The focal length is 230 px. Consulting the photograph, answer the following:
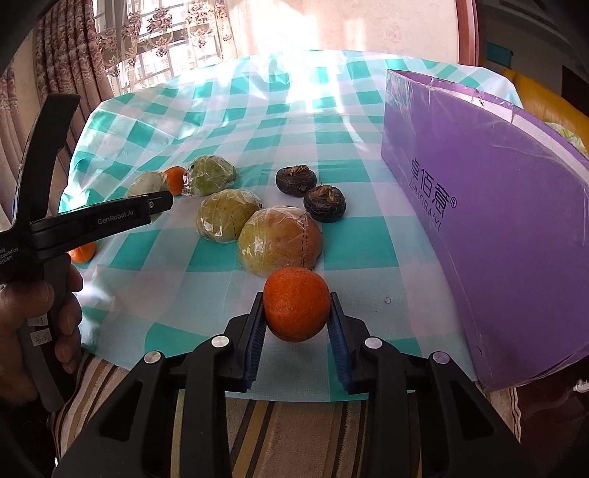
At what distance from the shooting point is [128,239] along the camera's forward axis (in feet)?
0.712

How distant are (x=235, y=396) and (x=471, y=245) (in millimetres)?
159

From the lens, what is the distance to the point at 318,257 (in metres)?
0.171

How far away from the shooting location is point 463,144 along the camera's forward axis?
9.1 cm

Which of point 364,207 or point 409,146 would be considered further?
point 364,207

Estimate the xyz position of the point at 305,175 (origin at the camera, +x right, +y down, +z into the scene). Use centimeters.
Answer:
(1.0, -6.8, 21.9)

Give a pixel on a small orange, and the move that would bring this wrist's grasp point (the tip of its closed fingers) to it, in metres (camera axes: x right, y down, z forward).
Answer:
(296, 309), offset (-0.001, -0.009, -0.034)

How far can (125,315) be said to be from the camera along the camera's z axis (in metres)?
0.139

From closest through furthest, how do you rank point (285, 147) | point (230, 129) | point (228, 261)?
point (228, 261) → point (285, 147) → point (230, 129)

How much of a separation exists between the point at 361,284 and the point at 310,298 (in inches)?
2.61

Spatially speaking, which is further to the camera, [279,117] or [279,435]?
[279,117]

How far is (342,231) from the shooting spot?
18.7cm

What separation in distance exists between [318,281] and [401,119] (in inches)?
6.83

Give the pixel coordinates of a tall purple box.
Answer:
(496,220)

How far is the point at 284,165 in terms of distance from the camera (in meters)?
0.275

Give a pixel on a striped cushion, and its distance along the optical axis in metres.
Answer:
[286, 433], 0.082 metres

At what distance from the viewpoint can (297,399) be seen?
0.100 metres

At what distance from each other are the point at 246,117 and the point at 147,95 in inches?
12.41

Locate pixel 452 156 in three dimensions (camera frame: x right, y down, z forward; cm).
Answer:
(9.4, -5.3, 10.5)

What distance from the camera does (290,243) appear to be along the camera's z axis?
151 mm
